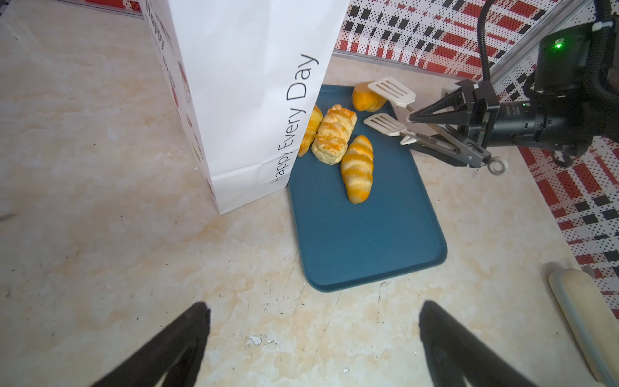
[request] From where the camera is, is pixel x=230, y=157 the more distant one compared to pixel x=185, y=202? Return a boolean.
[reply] false
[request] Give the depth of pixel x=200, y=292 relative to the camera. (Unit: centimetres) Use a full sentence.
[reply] Pixel x=200, y=292 has a depth from the camera of 28.2 centimeters.
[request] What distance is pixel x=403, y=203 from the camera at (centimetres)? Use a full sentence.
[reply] The distance between the lens and pixel x=403, y=203 is 41.3 centimeters.
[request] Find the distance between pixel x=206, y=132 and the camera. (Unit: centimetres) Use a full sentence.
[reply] The range from the camera to pixel x=206, y=132 is 17.1 centimeters.
